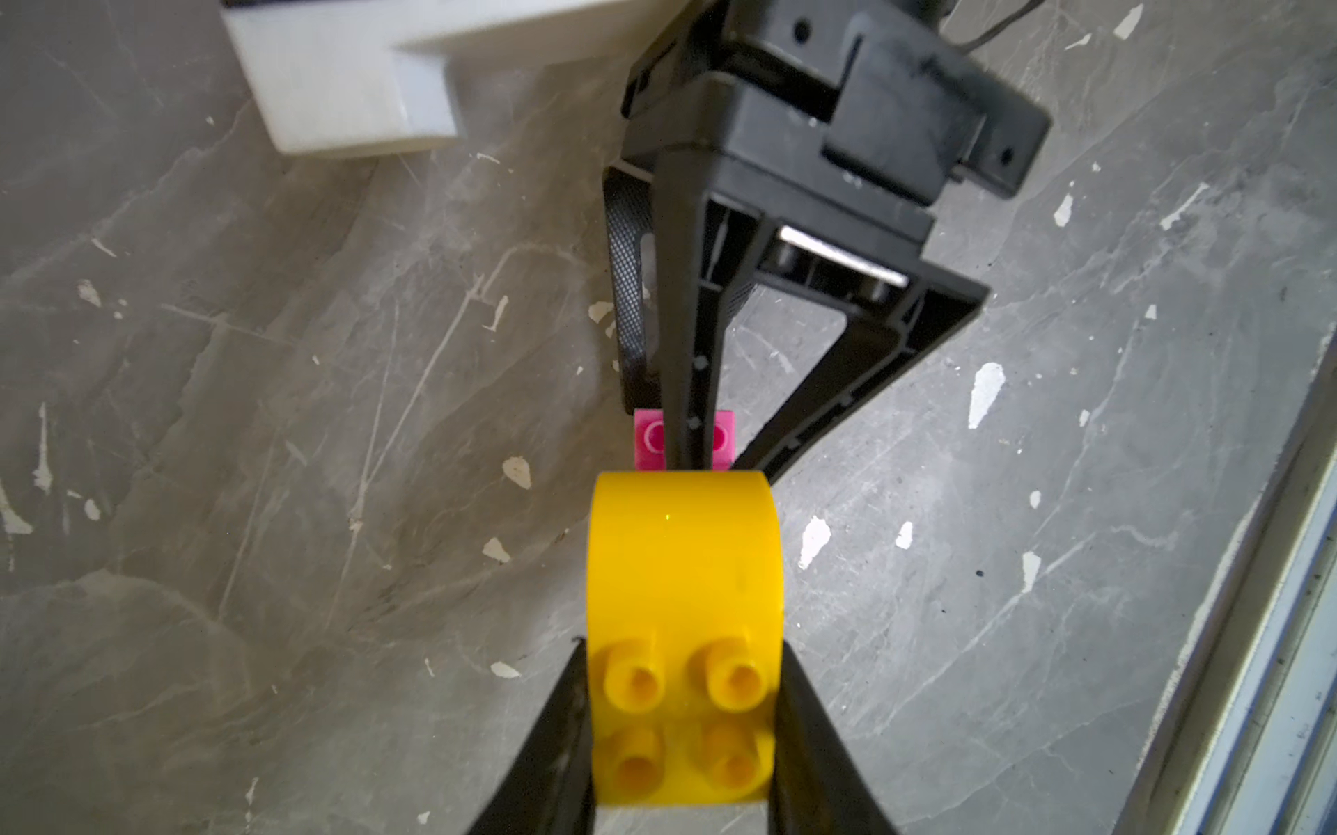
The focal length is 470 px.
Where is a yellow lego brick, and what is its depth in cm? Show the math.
Position in the image: (684, 607)
Endpoints: (588, 638), (781, 638)
Size in pixels = 781 − 588 = 193 px
True size ≈ 3.1 cm
Distance from the camera = focal length × true size ÷ size in pixels = 470 × 3.1 ÷ 193 = 7.5 cm
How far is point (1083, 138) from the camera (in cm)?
19.3
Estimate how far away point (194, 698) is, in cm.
17.5
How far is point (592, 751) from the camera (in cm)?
6.7
